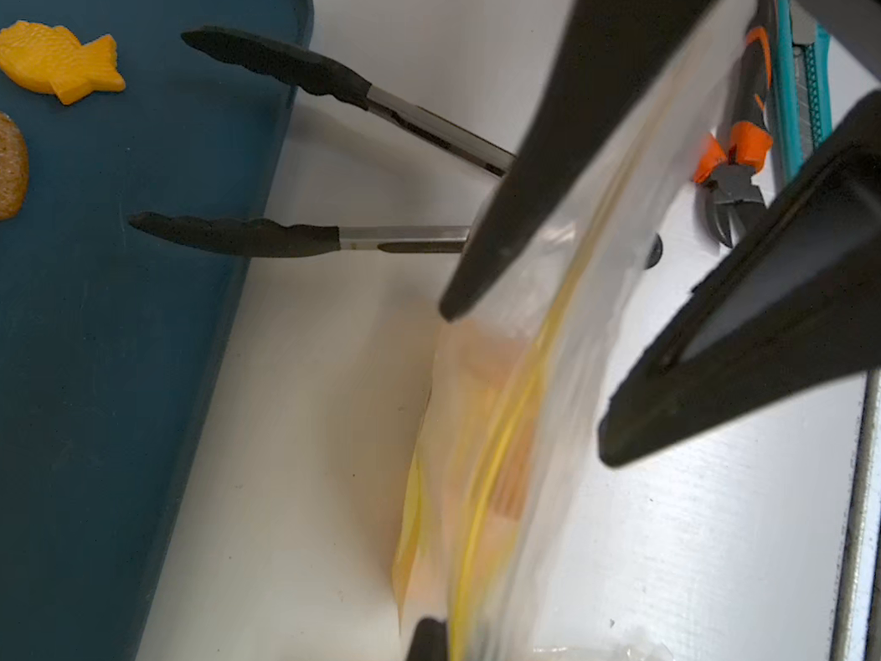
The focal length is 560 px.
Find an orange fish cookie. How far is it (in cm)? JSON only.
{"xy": [42, 55], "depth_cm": 28.1}
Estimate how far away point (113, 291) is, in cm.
27.3
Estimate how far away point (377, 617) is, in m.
0.251
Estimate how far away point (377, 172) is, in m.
0.294
